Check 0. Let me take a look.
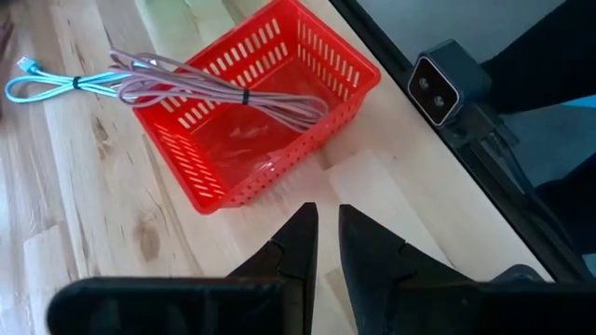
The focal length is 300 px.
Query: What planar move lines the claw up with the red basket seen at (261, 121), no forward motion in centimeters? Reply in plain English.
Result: 4.6 centimeters left and 0.3 centimeters up.
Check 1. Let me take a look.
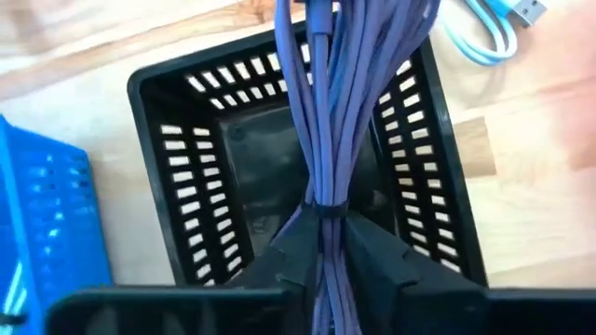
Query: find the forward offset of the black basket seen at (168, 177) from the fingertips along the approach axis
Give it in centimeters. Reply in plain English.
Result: That'd be 1.3 centimeters.
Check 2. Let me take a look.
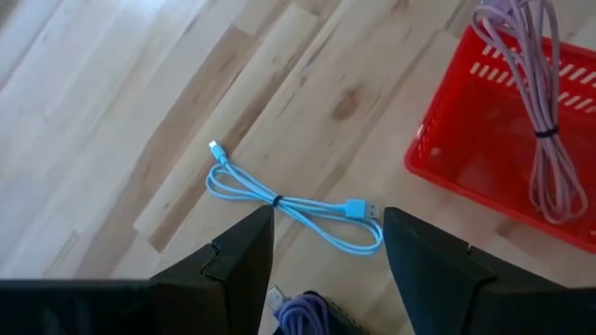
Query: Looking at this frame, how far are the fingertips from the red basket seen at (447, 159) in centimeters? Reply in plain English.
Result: That's about 18.2 centimeters.
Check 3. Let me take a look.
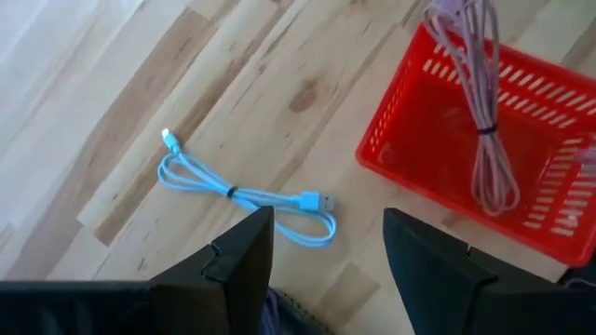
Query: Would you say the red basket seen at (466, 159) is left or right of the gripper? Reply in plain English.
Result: For the red basket seen at (466, 159), it's right.
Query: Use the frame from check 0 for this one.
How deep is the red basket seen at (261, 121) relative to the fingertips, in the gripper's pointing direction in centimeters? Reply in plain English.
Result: 17.7 centimeters along the approach axis.
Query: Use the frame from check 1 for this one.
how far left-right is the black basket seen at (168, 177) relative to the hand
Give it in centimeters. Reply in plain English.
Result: 6.2 centimeters left, roughly.
